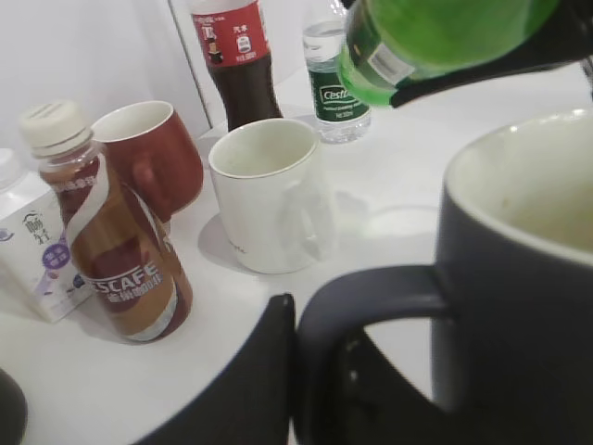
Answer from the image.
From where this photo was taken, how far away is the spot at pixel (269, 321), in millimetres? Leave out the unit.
101
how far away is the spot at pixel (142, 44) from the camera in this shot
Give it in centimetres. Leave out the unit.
48.7
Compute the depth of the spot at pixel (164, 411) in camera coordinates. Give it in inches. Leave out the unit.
10.7
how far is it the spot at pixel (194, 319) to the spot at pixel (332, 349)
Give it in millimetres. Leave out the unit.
254
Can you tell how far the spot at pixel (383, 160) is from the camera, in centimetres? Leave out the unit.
44.2
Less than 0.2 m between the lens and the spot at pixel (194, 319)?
No
